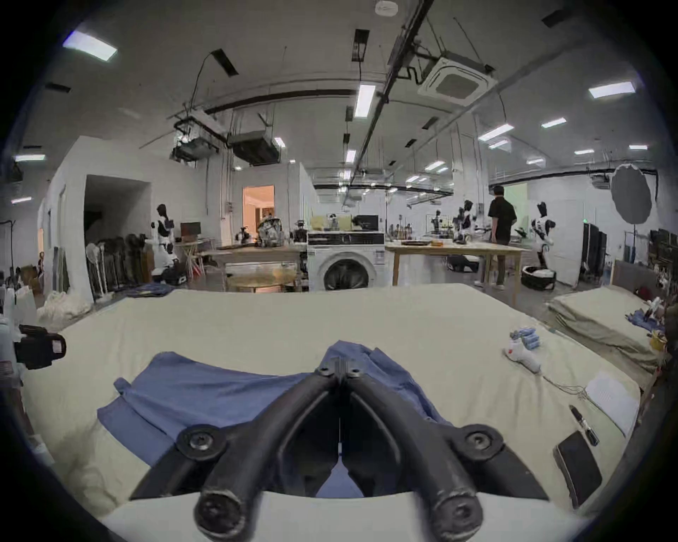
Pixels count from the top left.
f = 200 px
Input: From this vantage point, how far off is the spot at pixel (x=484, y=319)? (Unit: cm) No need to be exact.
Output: 60
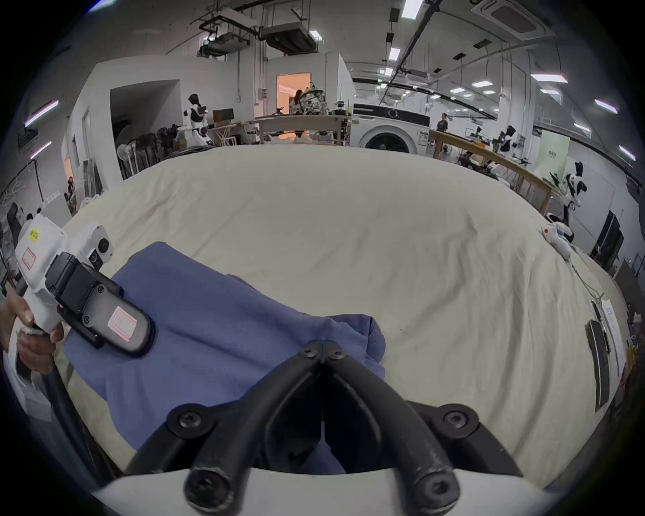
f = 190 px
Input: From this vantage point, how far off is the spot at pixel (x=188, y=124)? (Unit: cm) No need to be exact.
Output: 242
